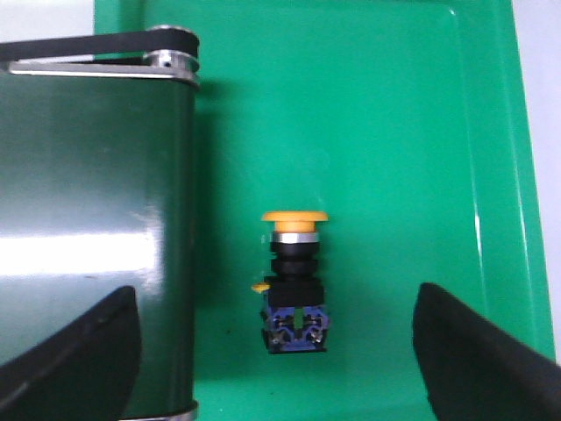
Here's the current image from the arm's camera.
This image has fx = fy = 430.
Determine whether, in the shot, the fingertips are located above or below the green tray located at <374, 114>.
Below
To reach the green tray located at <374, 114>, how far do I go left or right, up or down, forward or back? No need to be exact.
Right by 2in, up by 1in, forward by 8in
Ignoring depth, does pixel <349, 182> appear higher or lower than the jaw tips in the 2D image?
Higher
